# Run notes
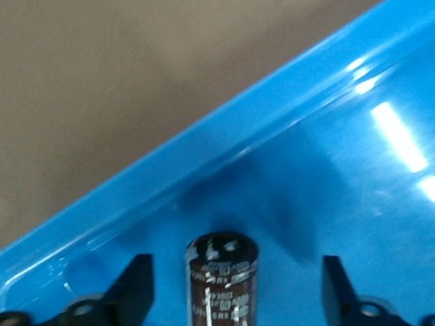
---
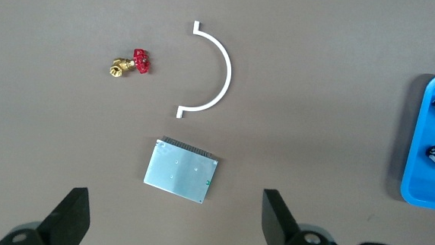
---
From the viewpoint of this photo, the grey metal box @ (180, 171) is 598mm away.
